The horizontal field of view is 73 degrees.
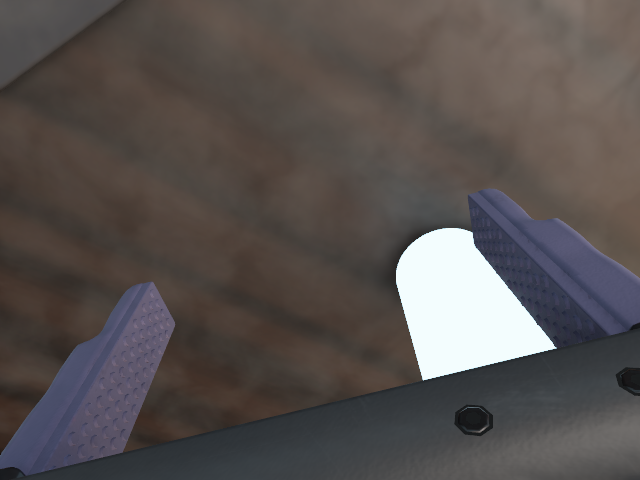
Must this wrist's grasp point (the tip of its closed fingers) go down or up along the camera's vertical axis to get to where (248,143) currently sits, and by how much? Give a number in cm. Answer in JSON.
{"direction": "up", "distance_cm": 5.6}

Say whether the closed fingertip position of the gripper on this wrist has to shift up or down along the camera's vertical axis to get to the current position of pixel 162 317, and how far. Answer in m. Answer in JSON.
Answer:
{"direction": "down", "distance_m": 0.019}

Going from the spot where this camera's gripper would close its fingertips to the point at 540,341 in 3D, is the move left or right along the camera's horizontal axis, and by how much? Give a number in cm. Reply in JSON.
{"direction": "right", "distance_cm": 10.5}

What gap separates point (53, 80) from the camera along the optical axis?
0.199 metres

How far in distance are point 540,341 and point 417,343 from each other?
6.0cm

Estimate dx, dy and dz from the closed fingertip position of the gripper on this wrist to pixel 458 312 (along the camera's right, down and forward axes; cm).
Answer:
(5.8, 2.1, 2.1)

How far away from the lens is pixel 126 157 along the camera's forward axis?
0.709 ft

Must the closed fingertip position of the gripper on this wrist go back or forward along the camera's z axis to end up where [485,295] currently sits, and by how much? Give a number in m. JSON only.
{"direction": "forward", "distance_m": 0.022}

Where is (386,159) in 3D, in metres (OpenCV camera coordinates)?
(0.034, -0.041, 0.222)

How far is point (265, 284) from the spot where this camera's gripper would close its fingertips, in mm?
105

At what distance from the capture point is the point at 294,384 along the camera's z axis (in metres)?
0.287

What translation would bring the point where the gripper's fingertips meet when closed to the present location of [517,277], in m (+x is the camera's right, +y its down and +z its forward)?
(0.055, 0.002, -0.036)

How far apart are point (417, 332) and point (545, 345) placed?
0.197 feet

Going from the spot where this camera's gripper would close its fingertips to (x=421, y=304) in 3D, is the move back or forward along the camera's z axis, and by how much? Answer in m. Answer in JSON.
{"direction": "forward", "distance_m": 0.046}

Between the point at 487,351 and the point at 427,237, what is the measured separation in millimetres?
94

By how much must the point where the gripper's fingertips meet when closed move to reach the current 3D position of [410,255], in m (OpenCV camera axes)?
(0.051, 0.000, 0.082)

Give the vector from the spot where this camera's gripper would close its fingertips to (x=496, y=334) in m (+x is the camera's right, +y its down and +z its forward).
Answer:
(0.065, 0.025, 0.001)

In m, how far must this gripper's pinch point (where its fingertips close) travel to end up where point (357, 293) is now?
0.111

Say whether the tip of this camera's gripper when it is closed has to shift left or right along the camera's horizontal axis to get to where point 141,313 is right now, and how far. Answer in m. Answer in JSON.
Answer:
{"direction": "left", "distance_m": 0.055}

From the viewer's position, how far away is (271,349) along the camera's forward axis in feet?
0.898
